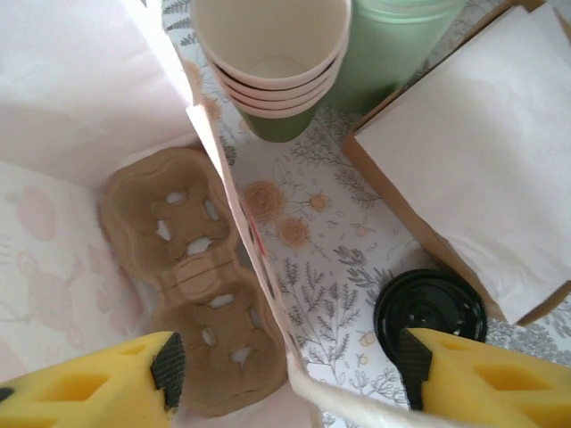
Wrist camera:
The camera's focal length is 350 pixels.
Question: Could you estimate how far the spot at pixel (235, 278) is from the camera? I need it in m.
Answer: approximately 0.300 m

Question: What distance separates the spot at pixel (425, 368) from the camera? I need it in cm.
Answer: approximately 7.8 cm

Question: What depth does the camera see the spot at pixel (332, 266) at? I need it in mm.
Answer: approximately 328 mm

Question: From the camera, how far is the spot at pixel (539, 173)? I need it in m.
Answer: approximately 0.295 m

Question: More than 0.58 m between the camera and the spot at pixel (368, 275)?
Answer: no

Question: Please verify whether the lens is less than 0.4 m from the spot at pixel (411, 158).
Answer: yes

